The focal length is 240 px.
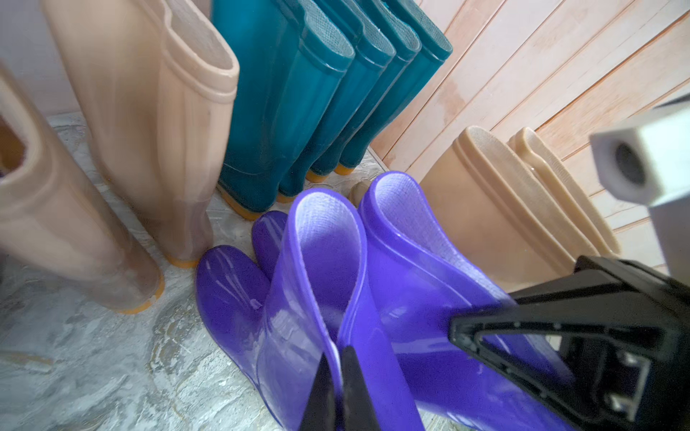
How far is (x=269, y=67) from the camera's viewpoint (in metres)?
0.228

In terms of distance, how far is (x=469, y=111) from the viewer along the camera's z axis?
473mm

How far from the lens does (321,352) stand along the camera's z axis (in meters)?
0.087

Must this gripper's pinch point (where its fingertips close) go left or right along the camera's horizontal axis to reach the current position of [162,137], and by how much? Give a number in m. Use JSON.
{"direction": "left", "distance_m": 0.121}

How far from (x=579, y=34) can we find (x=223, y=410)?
65.1 centimetres

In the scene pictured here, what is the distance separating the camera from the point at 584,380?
0.114 m

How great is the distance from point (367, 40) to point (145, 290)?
1.036ft

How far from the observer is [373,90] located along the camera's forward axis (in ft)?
0.928

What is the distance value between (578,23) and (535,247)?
352 mm

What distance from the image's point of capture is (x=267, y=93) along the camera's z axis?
24.0 cm

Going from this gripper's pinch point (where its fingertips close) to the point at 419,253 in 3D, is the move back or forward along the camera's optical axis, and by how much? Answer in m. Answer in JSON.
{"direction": "forward", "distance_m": 0.041}

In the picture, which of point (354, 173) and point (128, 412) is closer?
point (128, 412)

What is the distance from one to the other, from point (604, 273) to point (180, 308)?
0.382 meters

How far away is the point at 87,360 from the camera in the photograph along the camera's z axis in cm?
24.5

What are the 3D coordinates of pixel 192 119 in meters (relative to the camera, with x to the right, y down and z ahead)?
(-0.090, -0.058, 0.148)

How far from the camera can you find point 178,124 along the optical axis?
0.151 m

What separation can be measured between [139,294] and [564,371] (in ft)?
1.121

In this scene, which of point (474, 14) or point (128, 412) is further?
point (474, 14)

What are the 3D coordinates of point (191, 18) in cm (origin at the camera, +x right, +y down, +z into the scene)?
(-7.9, -10.1, 12.8)

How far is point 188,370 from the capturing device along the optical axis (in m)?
0.272

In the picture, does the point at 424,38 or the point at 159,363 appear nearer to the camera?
the point at 159,363

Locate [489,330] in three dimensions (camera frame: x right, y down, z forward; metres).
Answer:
(0.080, 0.055, 0.129)

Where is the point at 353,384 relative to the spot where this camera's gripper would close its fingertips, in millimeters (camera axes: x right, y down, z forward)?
(4, -5, -23)

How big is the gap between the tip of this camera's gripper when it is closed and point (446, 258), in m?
0.083

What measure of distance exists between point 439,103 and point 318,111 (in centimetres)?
38.7

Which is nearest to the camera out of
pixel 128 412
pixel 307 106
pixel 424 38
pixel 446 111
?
pixel 307 106

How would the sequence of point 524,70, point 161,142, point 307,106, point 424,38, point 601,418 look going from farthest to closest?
point 524,70 → point 424,38 → point 307,106 → point 161,142 → point 601,418
